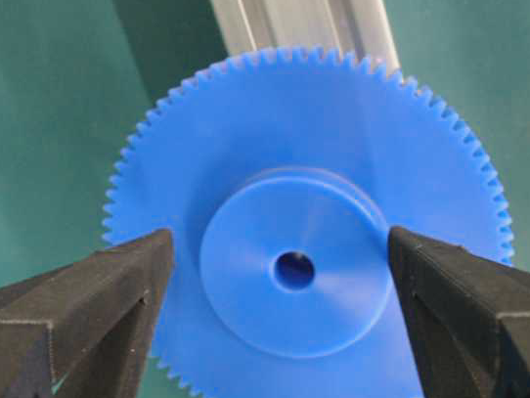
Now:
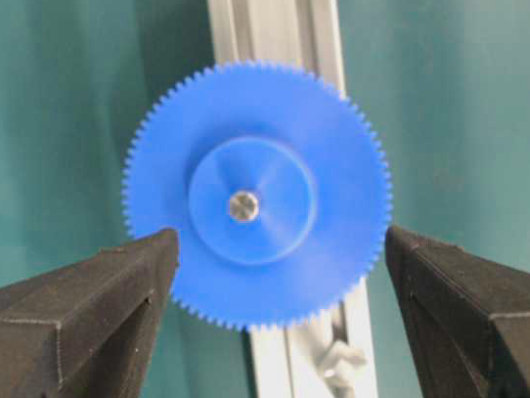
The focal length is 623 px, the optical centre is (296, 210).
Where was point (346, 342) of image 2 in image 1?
hidden
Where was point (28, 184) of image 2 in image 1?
[33, 220]
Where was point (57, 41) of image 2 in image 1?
[18, 43]
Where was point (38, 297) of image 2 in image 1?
on the gripper
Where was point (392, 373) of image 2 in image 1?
hidden
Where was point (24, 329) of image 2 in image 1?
on the gripper
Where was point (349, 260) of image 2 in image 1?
hidden
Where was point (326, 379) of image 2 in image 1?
out of view
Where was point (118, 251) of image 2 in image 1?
on the gripper
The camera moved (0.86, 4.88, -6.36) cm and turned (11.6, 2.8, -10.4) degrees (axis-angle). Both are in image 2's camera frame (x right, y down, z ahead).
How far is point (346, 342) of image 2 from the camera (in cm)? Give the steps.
Same point in image 1: hidden, so can't triangulate
Depth ≈ 29.3 cm
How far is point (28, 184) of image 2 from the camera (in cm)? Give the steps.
Same point in image 1: (33, 220)
Lens distortion: small
With the camera's turn undone = (33, 220) rotated by (-11.6, -2.8, 10.4) degrees = (-17, 296)
Parallax in y = 296 − 184 = 112 px
Pixels from centre = 296 − 210 = 86 px
Depth = (focal length × move down − pixels from centre × move ahead) ÷ parallax = (623 × 4.88 − 86 × (-6.36)) ÷ 112 = (3040.24 − (-546.96)) ÷ 112 = 3587.2 ÷ 112 = 32.0 cm
